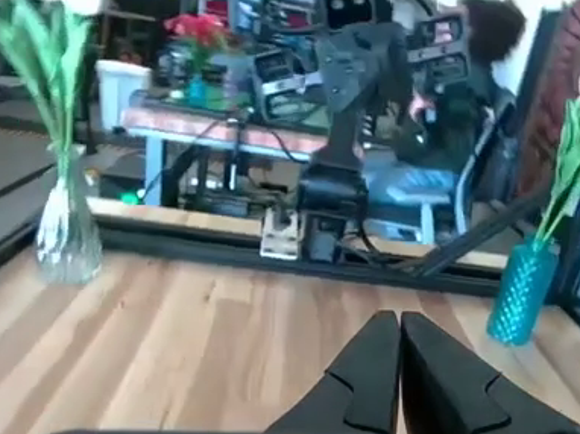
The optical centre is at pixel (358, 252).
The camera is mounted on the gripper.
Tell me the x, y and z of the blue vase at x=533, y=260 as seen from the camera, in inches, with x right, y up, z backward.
(8.0, -0.4, -22.4)
